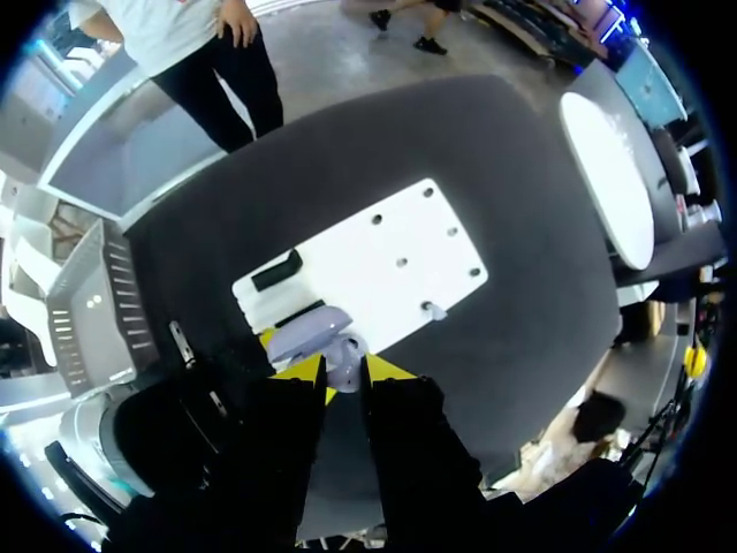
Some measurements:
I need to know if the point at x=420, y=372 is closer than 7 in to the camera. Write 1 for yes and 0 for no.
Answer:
0
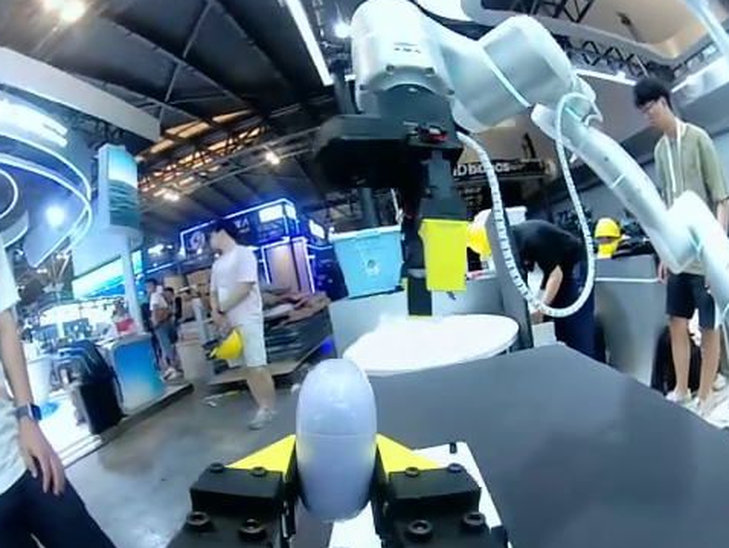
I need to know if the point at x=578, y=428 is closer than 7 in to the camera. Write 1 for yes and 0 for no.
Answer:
0
